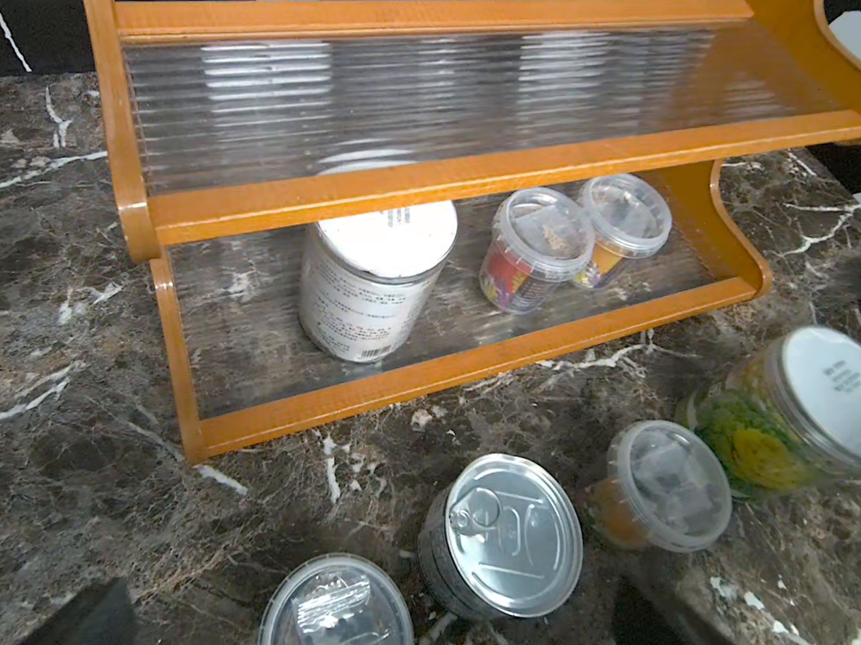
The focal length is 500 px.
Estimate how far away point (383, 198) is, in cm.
22.5
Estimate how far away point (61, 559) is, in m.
0.27
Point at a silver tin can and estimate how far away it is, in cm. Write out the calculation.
Pixel: (500, 536)
Edge pixels: (442, 516), (581, 570)
Apparent size = √((581 - 442)² + (570 - 516)²) = 149 px
Actual size ≈ 7.6 cm
Distance from the camera = focal length · actual size / apparent size = 500 · 7.6 / 149 = 25.5 cm
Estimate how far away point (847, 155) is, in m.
0.66
